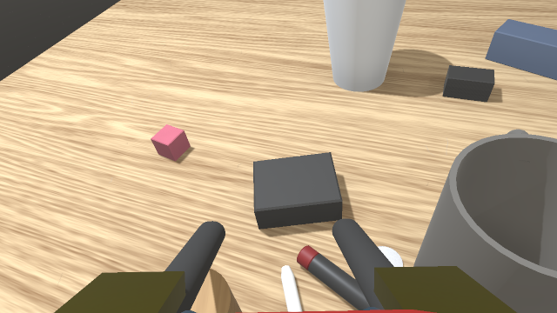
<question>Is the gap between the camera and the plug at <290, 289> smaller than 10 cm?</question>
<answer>no</answer>
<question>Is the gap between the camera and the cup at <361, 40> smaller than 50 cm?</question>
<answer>yes</answer>
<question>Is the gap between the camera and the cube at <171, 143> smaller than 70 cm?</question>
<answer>yes</answer>
